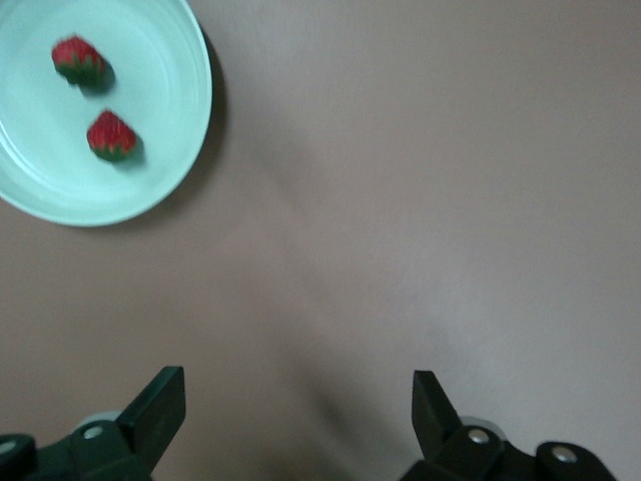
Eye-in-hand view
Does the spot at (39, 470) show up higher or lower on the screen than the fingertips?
Lower.
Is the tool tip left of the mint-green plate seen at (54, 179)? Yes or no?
No.
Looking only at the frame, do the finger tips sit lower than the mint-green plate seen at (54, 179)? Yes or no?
Yes.
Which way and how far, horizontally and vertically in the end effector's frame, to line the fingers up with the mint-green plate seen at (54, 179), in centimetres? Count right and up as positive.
[-19.8, 10.0]
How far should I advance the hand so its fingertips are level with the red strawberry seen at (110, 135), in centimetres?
12.0
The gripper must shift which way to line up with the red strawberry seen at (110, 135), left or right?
left
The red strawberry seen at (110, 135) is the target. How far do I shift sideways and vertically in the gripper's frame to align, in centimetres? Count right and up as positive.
[-14.1, 12.9]
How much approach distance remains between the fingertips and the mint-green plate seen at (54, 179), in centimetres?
14.3
